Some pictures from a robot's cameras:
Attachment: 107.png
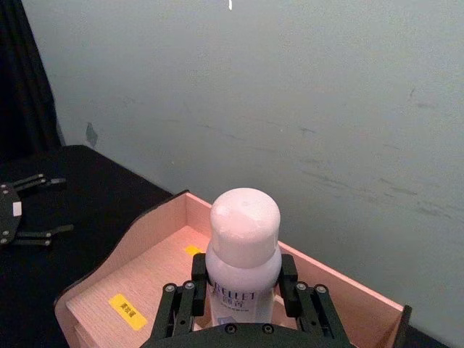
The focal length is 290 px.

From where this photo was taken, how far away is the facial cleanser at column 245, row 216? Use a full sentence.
The facial cleanser at column 245, row 216 has a depth from the camera of 5.0 inches.
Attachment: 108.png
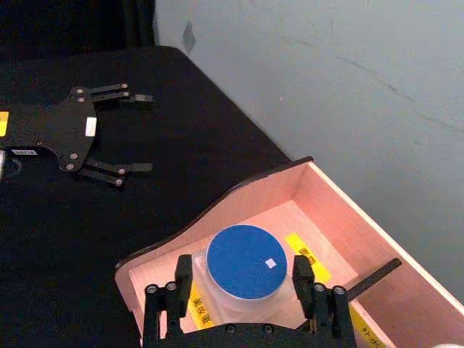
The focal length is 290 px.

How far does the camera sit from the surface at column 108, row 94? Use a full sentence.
The depth of the surface at column 108, row 94 is 11.1 inches.
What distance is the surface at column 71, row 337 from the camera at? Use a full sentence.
Seen from the camera, the surface at column 71, row 337 lies at a depth of 10.3 inches.
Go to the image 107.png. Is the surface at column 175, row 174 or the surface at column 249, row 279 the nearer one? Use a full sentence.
Of the surface at column 175, row 174 and the surface at column 249, row 279, the camera is closer to the surface at column 249, row 279.
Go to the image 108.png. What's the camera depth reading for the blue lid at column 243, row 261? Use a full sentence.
The picture puts the blue lid at column 243, row 261 at a depth of 7.1 inches.
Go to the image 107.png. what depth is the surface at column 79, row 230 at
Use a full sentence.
The distance between the lens and the surface at column 79, row 230 is 20.1 inches.
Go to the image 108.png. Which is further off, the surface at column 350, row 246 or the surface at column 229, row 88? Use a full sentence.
Comparing how far the surface at column 350, row 246 and the surface at column 229, row 88 are from the camera, the farther is the surface at column 229, row 88.
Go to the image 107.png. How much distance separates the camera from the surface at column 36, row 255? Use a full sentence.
The camera is separated from the surface at column 36, row 255 by 17.9 inches.
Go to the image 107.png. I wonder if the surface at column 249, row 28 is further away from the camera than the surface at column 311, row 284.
yes
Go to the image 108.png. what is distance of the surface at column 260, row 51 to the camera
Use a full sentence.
The z-distance from the camera to the surface at column 260, row 51 is 18.0 inches.
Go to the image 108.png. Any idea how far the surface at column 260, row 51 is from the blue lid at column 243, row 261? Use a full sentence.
The segment joining the surface at column 260, row 51 and the blue lid at column 243, row 261 has a length of 14.8 inches.
